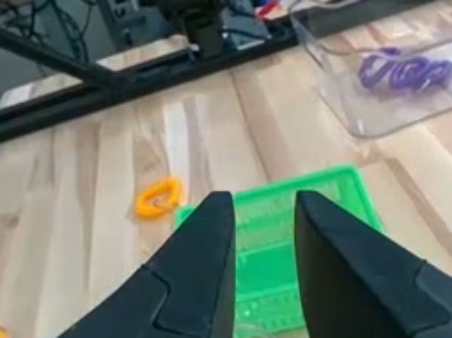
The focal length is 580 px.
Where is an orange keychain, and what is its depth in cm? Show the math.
Pixel: (160, 197)
Opposite edges: (135, 211), (181, 188)
Span in pixels = √((181 - 135)² + (211 - 188)²) = 51 px
True span ≈ 5.2 cm
Depth = focal length × true span / span in pixels = 580 × 5.2 / 51 = 59.1 cm
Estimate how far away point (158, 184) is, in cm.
61.4
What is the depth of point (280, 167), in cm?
58.6
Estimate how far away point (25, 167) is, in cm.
74.0
